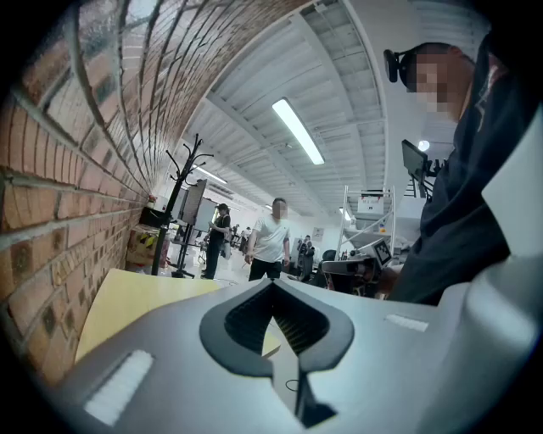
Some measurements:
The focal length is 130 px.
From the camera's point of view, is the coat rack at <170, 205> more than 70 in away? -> No.
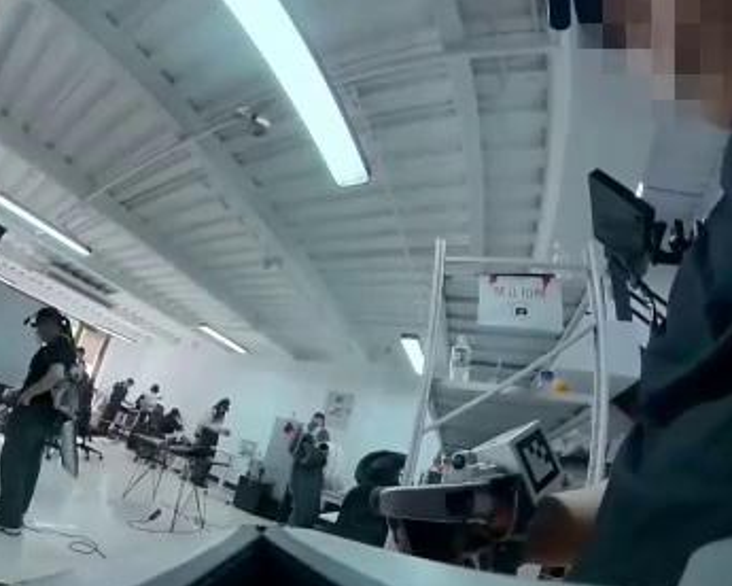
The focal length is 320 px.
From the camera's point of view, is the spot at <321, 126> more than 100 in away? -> No.
